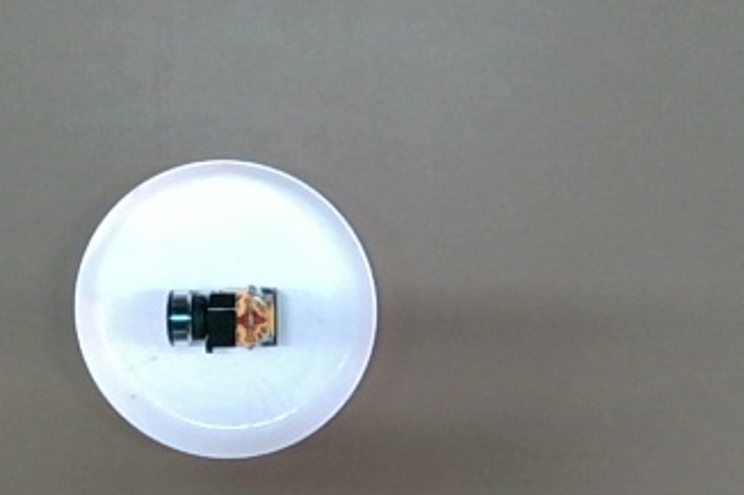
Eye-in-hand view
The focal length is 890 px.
Input: check: width of the small white plate near (220, 222) < 3 inches?
Output: No.
Input: what depth is the small white plate near (220, 222) at
(in inches) Tell me briefly.
Output: About 21 inches from the camera.
